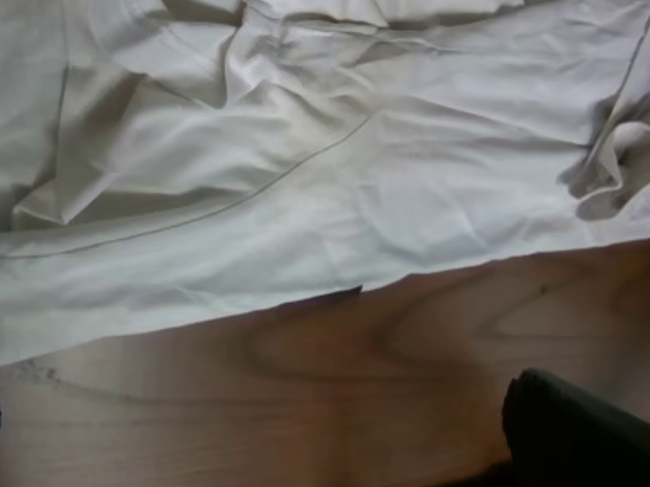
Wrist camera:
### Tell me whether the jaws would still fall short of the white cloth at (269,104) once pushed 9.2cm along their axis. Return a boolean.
True

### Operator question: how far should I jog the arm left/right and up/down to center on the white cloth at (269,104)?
0.9cm to the right, 0.4cm up

